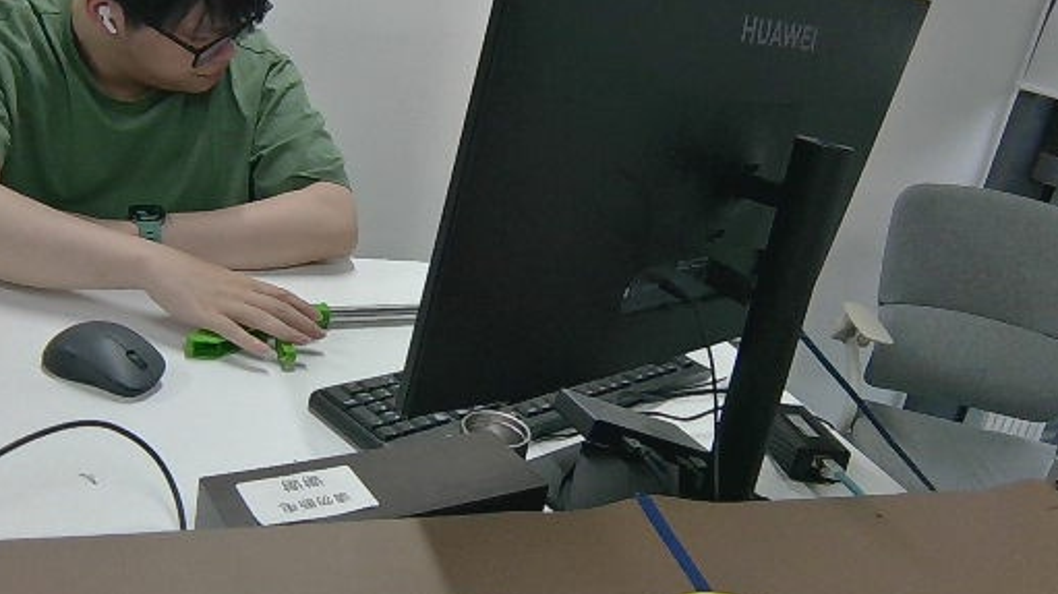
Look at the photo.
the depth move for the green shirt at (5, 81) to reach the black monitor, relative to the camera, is closer
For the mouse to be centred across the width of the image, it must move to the right.
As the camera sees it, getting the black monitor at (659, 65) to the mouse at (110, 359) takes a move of 43.6 centimetres to the left, 20.5 centimetres down and 21.2 centimetres forward.
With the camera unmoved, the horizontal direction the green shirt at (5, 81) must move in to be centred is right.
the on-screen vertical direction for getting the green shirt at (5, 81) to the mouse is down
